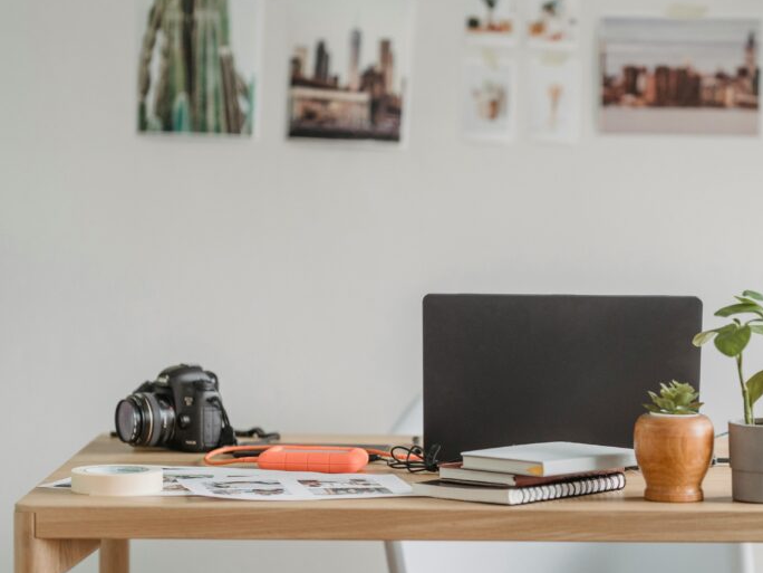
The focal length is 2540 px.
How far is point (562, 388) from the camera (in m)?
3.184
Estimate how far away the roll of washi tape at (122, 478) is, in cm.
304.3
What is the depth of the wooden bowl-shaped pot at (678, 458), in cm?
304.0
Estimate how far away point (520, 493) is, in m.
3.064
